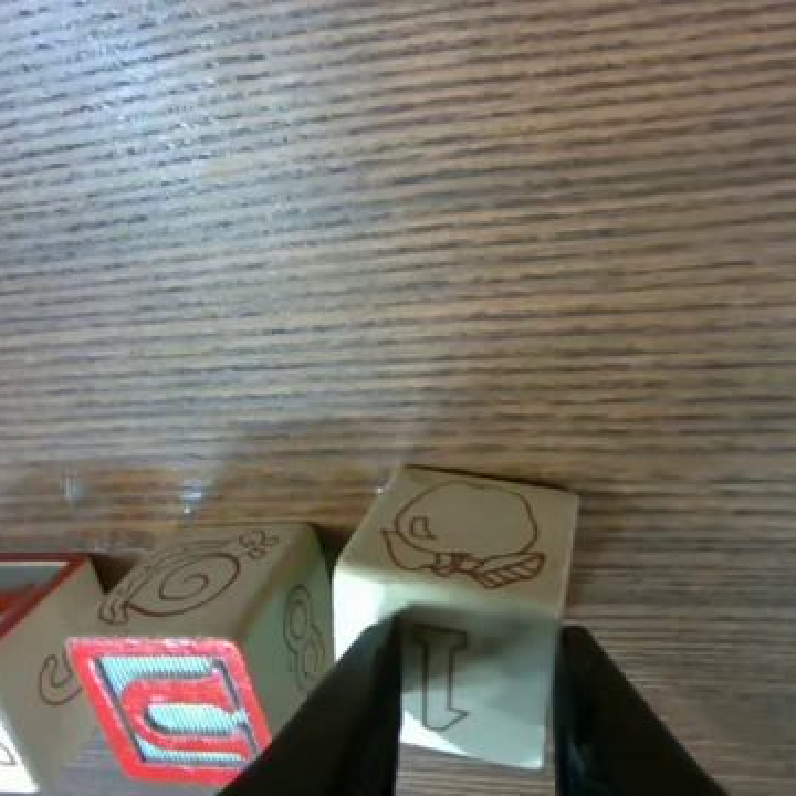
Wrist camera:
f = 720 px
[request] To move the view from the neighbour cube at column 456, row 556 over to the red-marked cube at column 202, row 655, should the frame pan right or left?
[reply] left
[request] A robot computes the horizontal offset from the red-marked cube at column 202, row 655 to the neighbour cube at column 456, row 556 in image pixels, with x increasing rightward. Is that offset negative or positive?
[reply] positive
